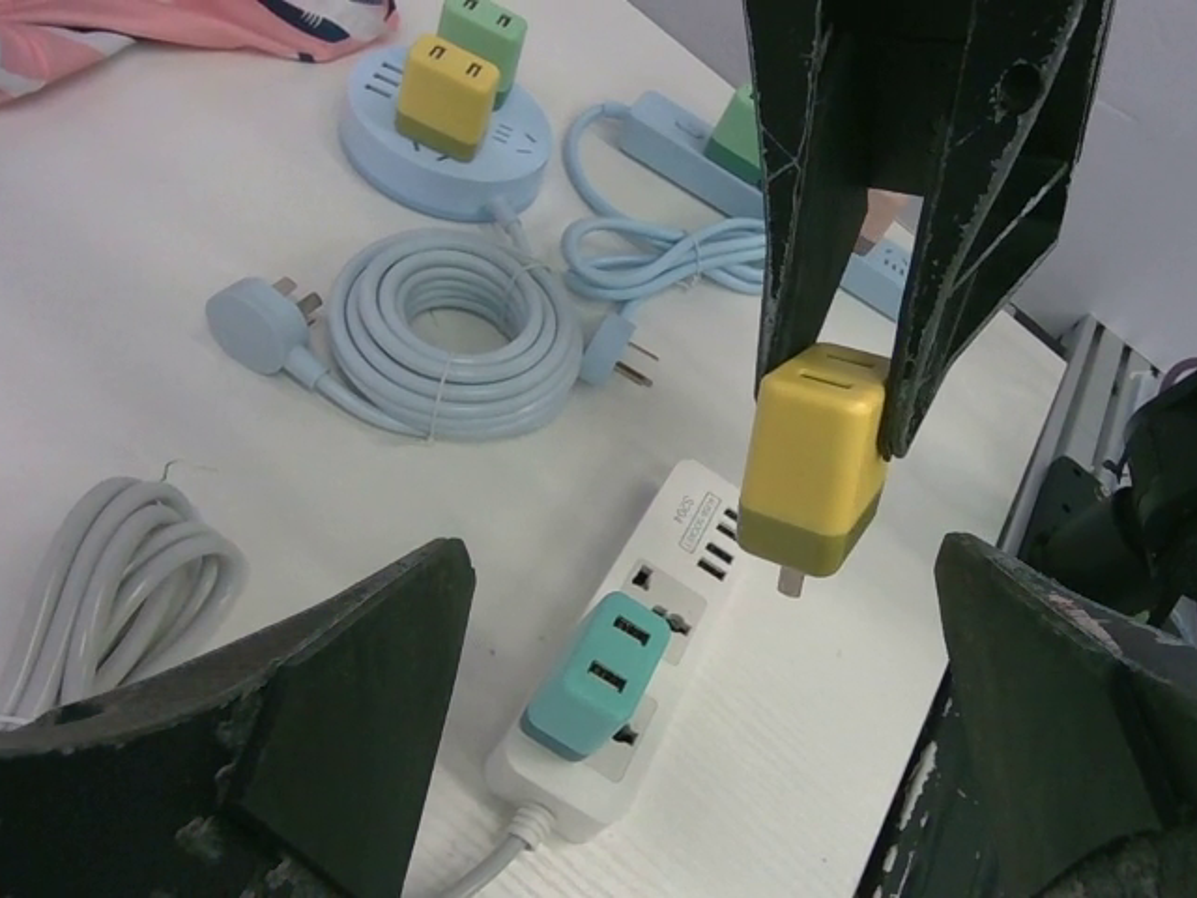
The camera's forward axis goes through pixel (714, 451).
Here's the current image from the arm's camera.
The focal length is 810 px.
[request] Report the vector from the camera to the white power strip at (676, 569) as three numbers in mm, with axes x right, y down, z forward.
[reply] (-16, 48, 333)
